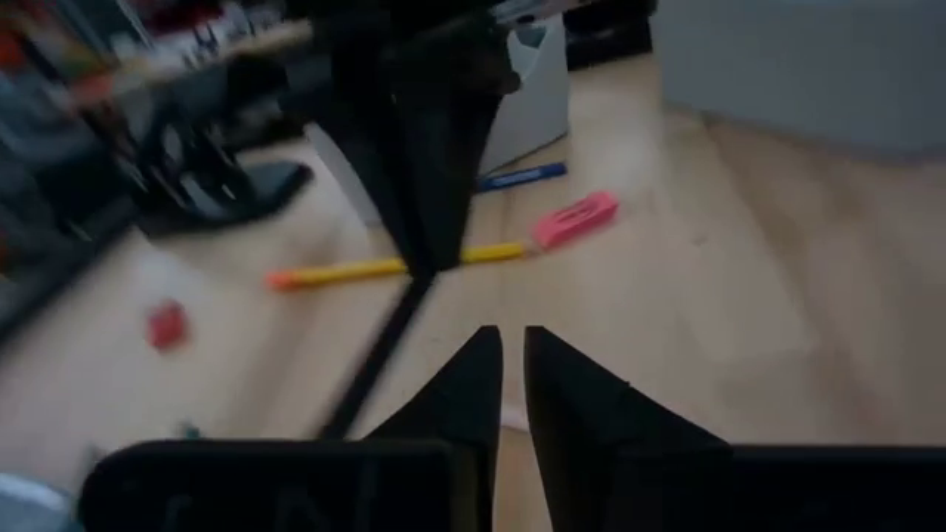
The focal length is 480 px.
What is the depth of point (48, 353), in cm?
35.7
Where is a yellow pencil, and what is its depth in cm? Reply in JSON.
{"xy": [306, 278], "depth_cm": 31.9}
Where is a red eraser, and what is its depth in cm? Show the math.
Location: (569, 222)
Endpoints: (535, 239), (615, 200)
Span in pixels = sqrt((615 - 535)^2 + (239 - 200)^2) = 89 px
Actual span: about 5.3 cm
Distance = focal length * actual span / span in pixels = 480 * 5.3 / 89 = 28.6 cm
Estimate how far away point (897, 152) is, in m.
0.244
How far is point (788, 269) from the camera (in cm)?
21.5
